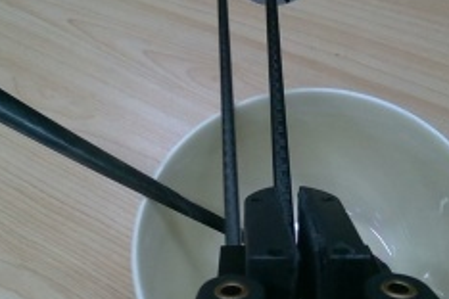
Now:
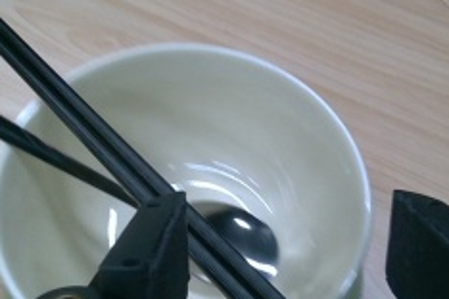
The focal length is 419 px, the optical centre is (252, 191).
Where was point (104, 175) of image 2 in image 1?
[228, 219]
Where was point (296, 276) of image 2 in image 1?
out of view
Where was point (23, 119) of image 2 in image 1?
[159, 173]
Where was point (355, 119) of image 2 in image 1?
out of view
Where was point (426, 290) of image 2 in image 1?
on the gripper
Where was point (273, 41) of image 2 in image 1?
[386, 59]
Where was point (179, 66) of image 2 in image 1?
[295, 109]
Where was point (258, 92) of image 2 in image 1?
[375, 131]
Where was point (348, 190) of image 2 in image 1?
out of view
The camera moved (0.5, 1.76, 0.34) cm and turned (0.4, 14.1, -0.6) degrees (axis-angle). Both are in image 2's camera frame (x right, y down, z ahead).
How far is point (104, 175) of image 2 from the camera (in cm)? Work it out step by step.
Match in image 1: (228, 219)
Lens distortion: small
Without the rotation = (228, 219) rotated by (-0.4, -14.1, 0.6) degrees = (120, 222)
Disparity in y = 222 − 175 = 47 px
Pixels from centre = 222 − 191 = 31 px
Depth = (focal length × move down − pixels from centre × move ahead) ÷ disparity = (419 × 1.76 − 31 × 0.34) ÷ 47 = (737.44 − 10.54) ÷ 47 = 726.9 ÷ 47 = 15.5 cm
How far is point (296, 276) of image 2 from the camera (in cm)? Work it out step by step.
Match in image 1: out of view, so can't triangulate
Estimated depth ≈ 17.3 cm
